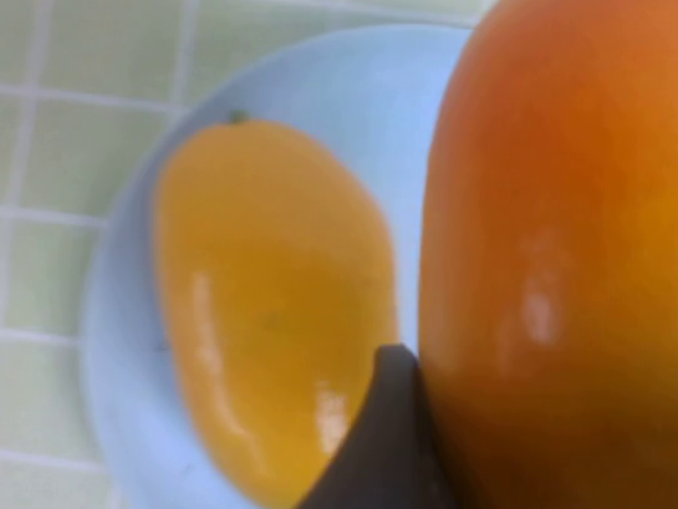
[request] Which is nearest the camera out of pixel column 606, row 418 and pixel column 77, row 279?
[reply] Pixel column 606, row 418.
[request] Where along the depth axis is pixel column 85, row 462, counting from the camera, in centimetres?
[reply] Approximately 25.2 cm.
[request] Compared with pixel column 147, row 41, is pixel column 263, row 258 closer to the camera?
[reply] Yes.
